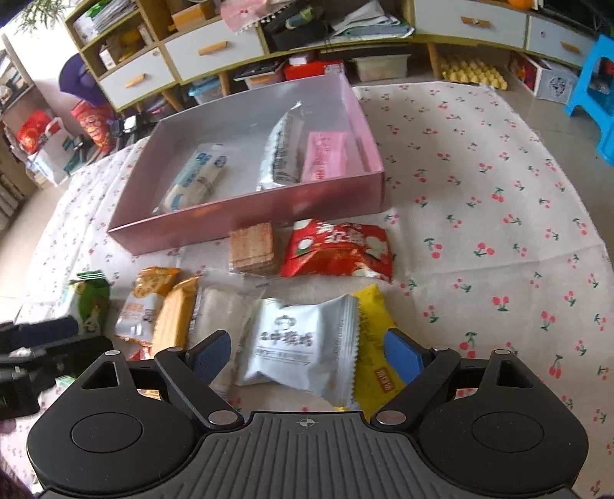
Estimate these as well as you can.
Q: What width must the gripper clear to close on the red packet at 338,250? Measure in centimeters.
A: 3.7cm
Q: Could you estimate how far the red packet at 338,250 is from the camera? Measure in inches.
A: 7.5in
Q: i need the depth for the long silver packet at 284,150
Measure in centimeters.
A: 24.1cm
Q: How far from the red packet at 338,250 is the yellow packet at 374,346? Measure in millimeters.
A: 68mm
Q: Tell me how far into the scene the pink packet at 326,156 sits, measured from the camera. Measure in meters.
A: 0.235m
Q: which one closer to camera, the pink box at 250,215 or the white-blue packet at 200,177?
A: the pink box
